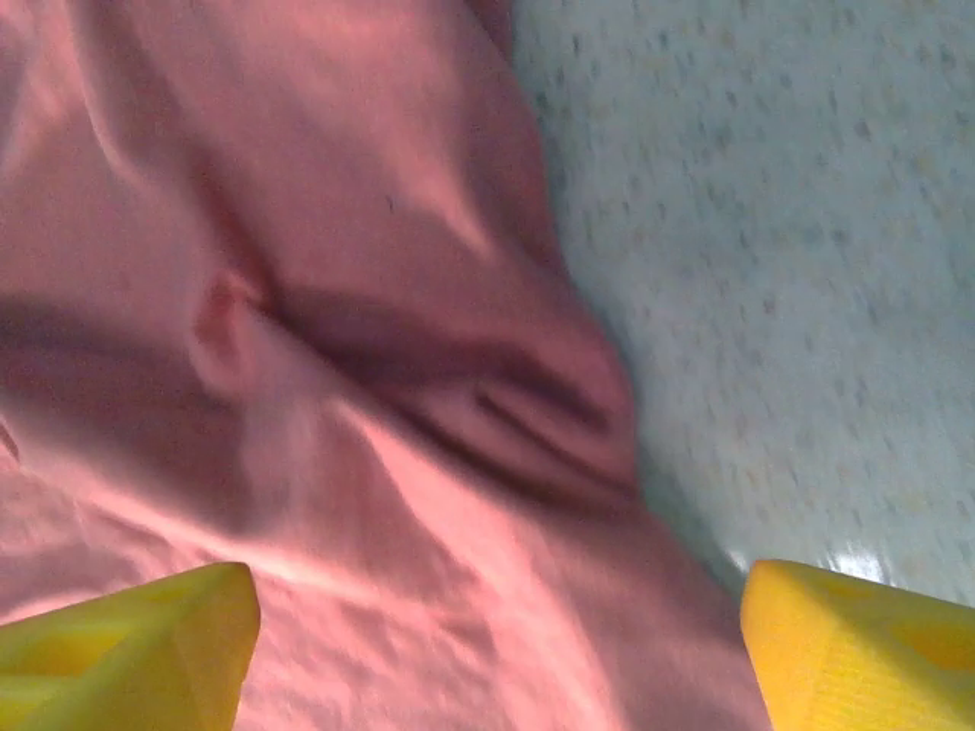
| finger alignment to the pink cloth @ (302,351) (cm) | 5.4 left, 0.4 up |
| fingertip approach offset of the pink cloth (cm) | 8.3 |
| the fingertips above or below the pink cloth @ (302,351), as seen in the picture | below |
